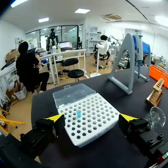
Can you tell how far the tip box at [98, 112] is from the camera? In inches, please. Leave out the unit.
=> 6.5
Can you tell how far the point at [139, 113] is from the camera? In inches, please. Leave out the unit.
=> 8.3
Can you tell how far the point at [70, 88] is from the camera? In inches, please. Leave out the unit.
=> 11.6
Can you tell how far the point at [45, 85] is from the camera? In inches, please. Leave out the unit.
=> 54.0
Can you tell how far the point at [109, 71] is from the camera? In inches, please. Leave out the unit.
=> 91.5
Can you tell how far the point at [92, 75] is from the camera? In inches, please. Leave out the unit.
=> 79.9
